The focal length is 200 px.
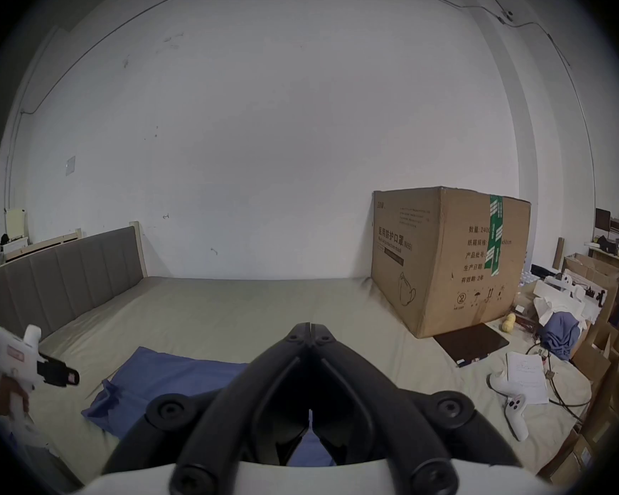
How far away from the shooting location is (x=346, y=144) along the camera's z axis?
3.292 feet

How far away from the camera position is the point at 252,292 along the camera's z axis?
0.964m

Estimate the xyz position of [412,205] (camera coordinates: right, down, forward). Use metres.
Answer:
(0.366, -0.146, 0.647)

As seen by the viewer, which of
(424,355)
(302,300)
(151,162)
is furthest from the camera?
(151,162)

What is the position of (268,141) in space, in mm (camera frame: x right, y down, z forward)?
(-223, -578, 989)

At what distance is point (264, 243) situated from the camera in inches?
44.03

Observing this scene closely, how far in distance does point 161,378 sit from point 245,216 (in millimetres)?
884

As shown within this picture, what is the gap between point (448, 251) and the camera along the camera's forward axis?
510 millimetres

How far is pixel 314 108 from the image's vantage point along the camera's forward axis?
3.114ft

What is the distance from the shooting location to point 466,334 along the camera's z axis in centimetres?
54.4

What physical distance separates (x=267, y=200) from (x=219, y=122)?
0.557 m

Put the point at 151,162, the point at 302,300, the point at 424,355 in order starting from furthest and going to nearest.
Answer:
the point at 151,162, the point at 302,300, the point at 424,355

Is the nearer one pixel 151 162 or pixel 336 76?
pixel 336 76

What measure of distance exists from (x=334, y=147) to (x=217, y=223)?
0.785m

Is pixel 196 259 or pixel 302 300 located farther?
pixel 196 259

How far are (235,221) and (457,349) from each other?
117.6 cm

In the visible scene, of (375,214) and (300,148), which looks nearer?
(300,148)

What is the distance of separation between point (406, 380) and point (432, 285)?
289mm

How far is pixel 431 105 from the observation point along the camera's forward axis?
92.5 cm

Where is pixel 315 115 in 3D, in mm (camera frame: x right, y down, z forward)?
(36, -726, 960)

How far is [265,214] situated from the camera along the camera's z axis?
108.3cm

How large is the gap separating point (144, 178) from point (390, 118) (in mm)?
1592

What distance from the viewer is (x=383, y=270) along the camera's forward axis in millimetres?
962
